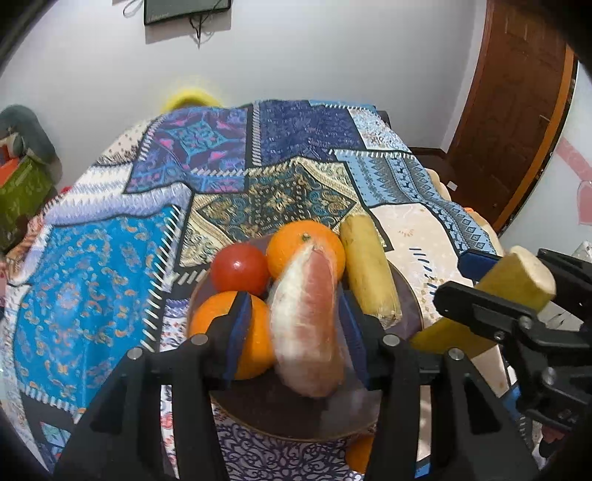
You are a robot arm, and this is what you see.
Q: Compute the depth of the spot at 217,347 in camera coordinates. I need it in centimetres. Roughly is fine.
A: 7
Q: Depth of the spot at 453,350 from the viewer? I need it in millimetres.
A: 61
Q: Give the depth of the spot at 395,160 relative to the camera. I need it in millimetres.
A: 371
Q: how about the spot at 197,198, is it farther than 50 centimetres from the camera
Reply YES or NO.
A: NO
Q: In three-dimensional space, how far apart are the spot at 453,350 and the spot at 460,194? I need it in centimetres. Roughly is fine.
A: 186
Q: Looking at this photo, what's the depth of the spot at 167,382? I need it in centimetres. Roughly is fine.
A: 6
